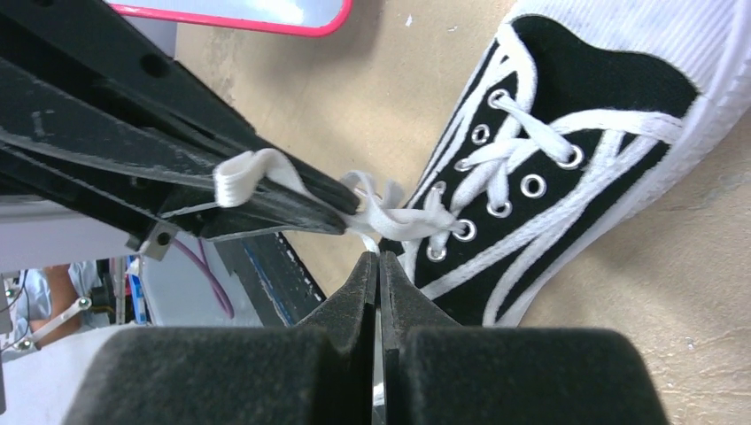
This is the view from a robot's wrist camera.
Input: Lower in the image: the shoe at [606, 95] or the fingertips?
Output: In the image, the fingertips appear lower than the shoe at [606, 95].
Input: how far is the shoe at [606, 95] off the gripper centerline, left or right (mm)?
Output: About 76 millimetres to the right.
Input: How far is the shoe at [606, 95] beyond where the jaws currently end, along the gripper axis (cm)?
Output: About 3.0 centimetres.
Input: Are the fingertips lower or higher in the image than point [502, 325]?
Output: In the image, the fingertips appear higher than point [502, 325].
